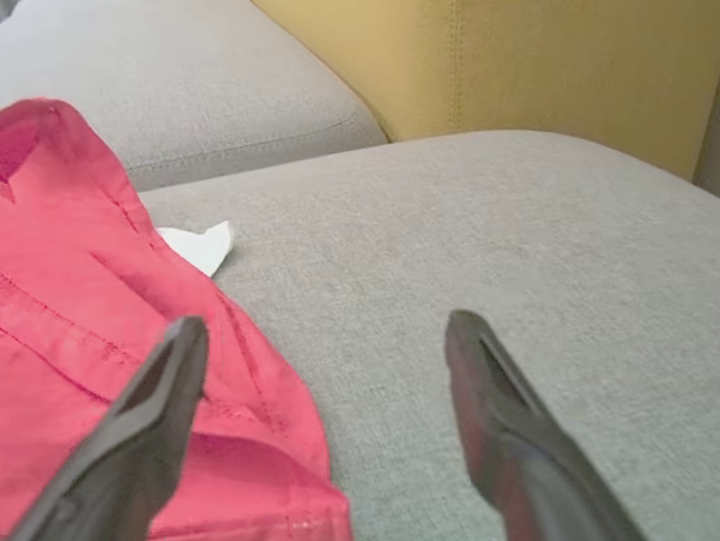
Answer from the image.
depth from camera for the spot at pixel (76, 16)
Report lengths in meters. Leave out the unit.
0.996
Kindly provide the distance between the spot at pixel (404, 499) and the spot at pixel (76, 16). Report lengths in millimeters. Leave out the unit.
1092
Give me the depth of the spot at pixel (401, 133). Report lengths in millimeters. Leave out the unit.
600
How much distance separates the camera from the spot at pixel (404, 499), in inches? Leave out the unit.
6.7
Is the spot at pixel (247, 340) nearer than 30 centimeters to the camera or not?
Yes
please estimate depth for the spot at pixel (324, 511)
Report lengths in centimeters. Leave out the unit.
14.4
